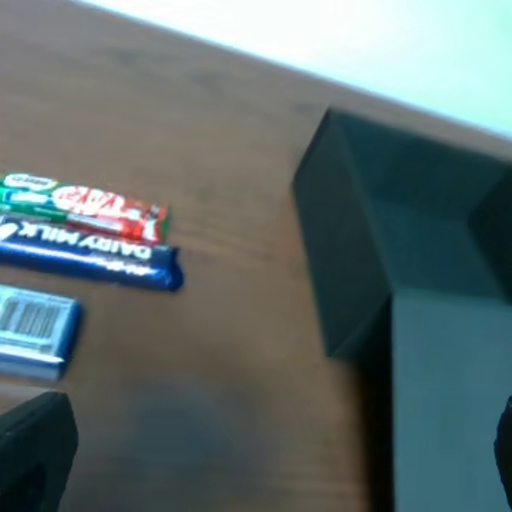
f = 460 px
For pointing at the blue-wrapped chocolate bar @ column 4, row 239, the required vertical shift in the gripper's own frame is down.
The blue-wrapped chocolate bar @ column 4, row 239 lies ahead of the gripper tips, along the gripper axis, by 16 cm.
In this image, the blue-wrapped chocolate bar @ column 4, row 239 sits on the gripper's left.
